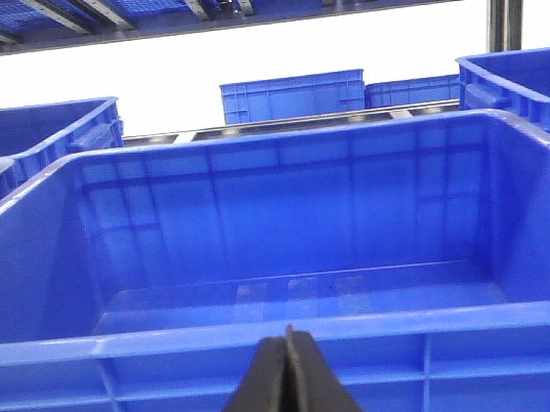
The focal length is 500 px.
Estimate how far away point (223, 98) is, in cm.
143.9
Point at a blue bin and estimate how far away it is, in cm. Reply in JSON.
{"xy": [430, 243], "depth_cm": 52.3}
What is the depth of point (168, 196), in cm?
50.6
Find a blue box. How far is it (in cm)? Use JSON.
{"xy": [32, 135], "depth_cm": 81.7}
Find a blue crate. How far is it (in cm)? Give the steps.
Position in the image: (335, 91)
Edges: (223, 104), (364, 89)
Size in the image = sqrt((364 - 223)**2 + (104 - 89)**2) = 142 px
Physical size ~ 40.1 cm
Distance = focal length * physical size / size in the image = 500 * 40.1 / 142 = 141.2 cm
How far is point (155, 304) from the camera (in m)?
0.522
